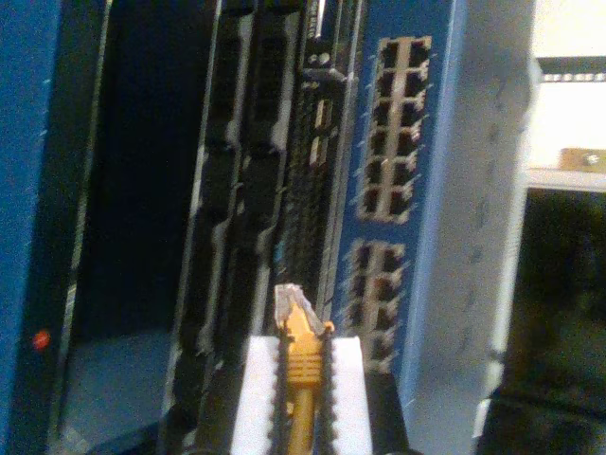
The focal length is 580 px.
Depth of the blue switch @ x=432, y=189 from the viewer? The depth is 10.7 inches.
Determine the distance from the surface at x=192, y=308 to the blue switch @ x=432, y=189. Roughly 5.6 inches in a straight line.
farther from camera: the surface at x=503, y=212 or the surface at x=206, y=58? The surface at x=503, y=212 lies farther out.
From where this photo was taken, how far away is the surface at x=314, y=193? Roughly 11.3 inches.
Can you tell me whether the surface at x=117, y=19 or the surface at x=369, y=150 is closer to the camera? The surface at x=369, y=150 is closer.
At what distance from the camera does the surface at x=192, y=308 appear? Roughly 12.4 inches.
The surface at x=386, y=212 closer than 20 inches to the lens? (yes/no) Yes
